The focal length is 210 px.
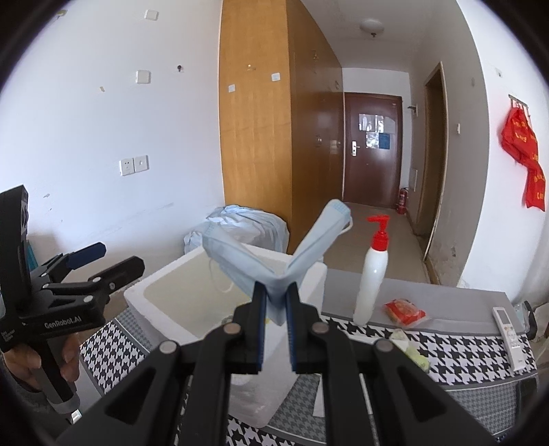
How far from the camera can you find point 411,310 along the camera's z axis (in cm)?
31.6

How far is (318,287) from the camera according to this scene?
0.219 m

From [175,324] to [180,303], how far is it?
0.100 metres

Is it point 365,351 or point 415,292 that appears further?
point 415,292

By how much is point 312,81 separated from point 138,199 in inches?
65.22

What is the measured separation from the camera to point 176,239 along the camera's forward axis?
128.9cm

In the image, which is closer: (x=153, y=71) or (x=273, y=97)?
(x=153, y=71)

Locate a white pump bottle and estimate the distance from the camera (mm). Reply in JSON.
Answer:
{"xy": [372, 278], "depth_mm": 297}

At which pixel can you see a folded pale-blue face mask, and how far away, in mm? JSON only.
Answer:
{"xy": [277, 280], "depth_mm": 106}

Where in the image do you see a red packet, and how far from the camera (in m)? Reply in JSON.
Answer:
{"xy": [405, 312], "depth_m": 0.319}

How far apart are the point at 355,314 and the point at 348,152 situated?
358.1 cm

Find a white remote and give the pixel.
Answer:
[510,338]

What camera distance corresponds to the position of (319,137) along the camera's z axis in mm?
1852

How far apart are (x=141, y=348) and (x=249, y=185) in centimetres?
137.9

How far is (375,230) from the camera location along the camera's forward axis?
2543 mm

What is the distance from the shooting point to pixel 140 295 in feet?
0.621

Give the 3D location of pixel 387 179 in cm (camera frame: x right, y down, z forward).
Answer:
(197.2, -93.6, 321.4)

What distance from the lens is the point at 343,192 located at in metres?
3.655

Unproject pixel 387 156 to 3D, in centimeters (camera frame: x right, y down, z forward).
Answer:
(193.0, -132.4, 306.2)

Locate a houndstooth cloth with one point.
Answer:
(456, 347)

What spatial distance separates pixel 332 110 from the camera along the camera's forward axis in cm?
227.2

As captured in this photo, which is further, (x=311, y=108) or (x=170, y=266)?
(x=311, y=108)
